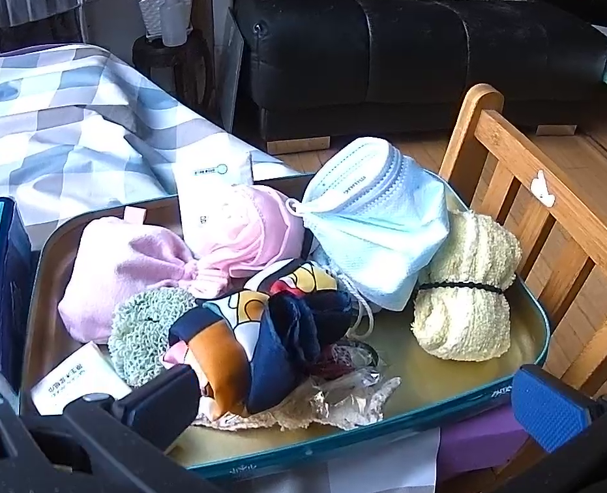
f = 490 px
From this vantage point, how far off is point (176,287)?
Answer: Roughly 260 mm from the viewpoint.
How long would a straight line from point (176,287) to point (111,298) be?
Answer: It comes to 47 mm.
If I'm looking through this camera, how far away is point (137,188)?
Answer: Depth: 433 mm.
